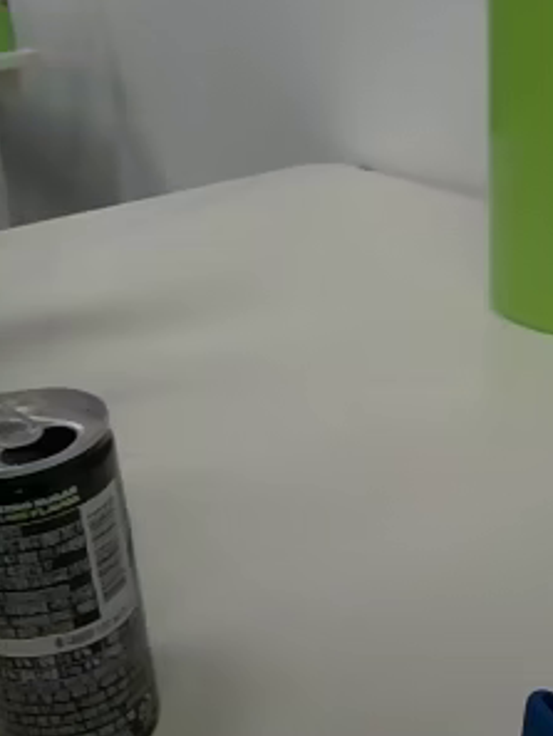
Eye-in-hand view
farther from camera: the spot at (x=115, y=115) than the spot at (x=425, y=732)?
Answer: Yes
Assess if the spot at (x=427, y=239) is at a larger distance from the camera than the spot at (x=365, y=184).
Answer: No
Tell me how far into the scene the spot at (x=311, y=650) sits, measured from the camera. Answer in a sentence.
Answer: The spot at (x=311, y=650) sits about 31.7 cm away.
